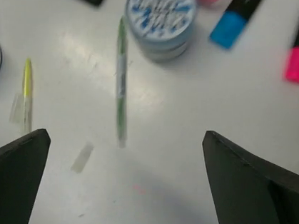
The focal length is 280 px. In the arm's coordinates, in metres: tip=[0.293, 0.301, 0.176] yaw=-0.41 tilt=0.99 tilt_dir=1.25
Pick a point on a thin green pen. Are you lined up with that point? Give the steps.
Thin green pen: at (121, 78)
Where the gripper would land if lowered vertically: (150, 135)
Error right in the image ≈ -0.032 m
Error up in the image ≈ 0.062 m
Image right, in the arm's axes = (cos(yaw), sin(yaw)) = (cos(-0.41), sin(-0.41)) = (0.917, -0.399)
Image up, in the arm's axes = (-sin(yaw), cos(yaw)) = (0.399, 0.917)
Move = error right × image right + error up × image up = -0.032 × (0.917, -0.399) + 0.062 × (0.399, 0.917) = (-0.005, 0.070) m
Target = tip + move = (0.293, 0.301) + (-0.005, 0.070) = (0.288, 0.371) m
Length of the move = √((-0.005)² + 0.070²) = 0.070 m
Lined up (within 0.02 m)? 0.070 ≥ 0.02, so no
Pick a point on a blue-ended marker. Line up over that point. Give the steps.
Blue-ended marker: at (243, 3)
Where the gripper would land if lowered vertically: (150, 135)
Error right in the image ≈ 0.101 m
Error up in the image ≈ 0.137 m
Image right, in the arm's axes = (cos(yaw), sin(yaw)) = (cos(-0.41), sin(-0.41)) = (0.917, -0.399)
Image up, in the arm's axes = (-sin(yaw), cos(yaw)) = (0.399, 0.917)
Move = error right × image right + error up × image up = 0.101 × (0.917, -0.399) + 0.137 × (0.399, 0.917) = (0.147, 0.085) m
Target = tip + move = (0.293, 0.301) + (0.147, 0.085) = (0.440, 0.386) m
Length of the move = √(0.147² + 0.085²) = 0.170 m
Lined up before the move (within 0.02 m)? 0.170 ≥ 0.02, so no
